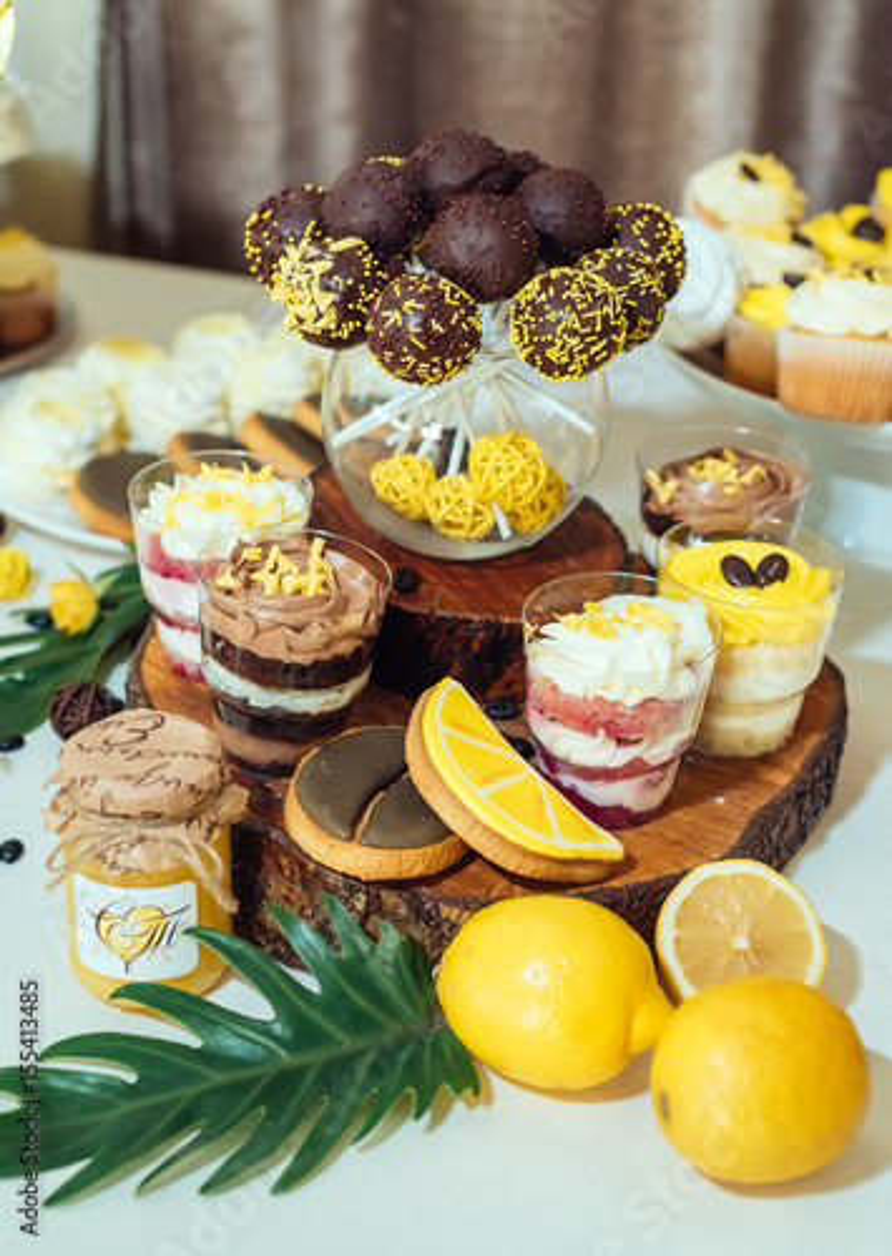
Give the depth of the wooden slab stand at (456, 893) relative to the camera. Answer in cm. 80.7
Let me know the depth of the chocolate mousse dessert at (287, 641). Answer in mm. 822
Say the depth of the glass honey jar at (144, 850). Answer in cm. 76.9
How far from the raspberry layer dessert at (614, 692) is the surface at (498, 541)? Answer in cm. 14.2
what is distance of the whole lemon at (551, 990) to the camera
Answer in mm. 746
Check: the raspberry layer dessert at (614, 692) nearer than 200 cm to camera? Yes.
